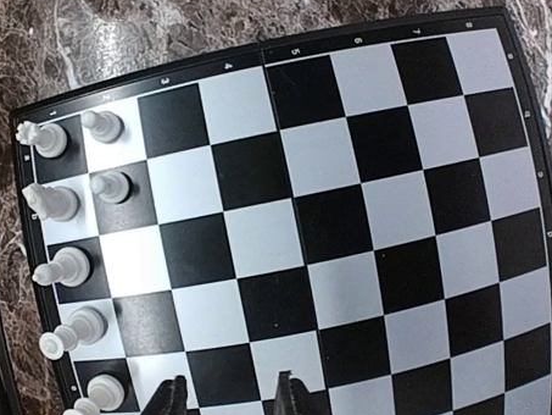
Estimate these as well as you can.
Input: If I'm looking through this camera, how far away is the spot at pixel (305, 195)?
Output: 19.1 centimeters.
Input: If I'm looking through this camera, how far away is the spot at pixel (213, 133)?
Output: 19.1 centimeters.
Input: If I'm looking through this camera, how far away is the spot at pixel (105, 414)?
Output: 19.1 centimeters.
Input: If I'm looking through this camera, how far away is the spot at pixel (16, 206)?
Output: 20.8 centimeters.
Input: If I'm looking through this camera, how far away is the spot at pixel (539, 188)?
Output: 19.0 centimeters.
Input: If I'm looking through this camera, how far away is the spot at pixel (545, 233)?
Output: 19.0 centimeters.
